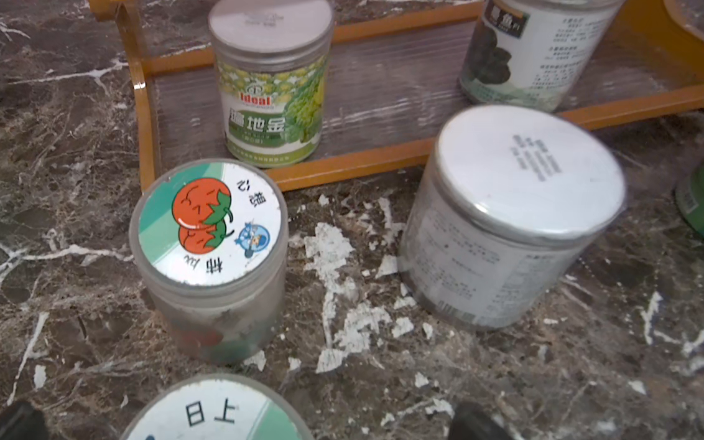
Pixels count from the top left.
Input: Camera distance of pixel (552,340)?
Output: 29.6 cm
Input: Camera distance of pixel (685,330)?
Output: 31.4 cm
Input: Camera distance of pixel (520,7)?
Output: 32.5 cm
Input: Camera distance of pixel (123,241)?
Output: 28.3 cm
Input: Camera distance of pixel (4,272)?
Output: 25.4 cm
